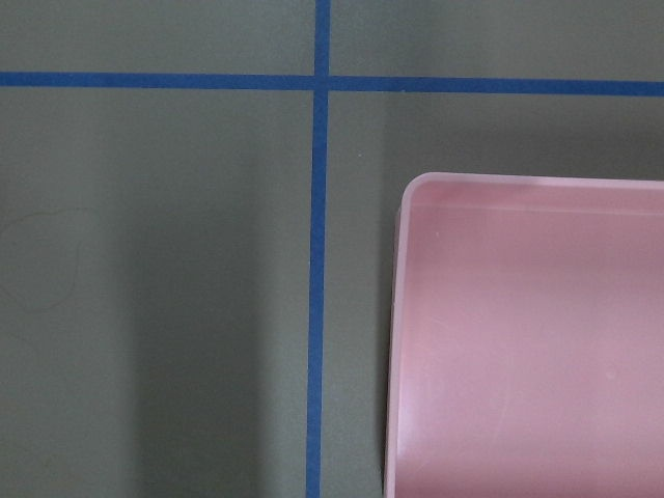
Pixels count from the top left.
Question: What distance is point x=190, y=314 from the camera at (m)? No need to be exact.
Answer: ~0.34m

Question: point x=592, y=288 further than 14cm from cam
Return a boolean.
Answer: true

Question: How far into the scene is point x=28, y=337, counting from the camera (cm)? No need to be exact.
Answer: ~34cm

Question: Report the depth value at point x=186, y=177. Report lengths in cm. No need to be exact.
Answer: ~33cm

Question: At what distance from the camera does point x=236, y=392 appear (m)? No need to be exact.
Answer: ~0.34m

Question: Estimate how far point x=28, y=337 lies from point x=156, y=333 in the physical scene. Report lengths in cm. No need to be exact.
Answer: ~9cm

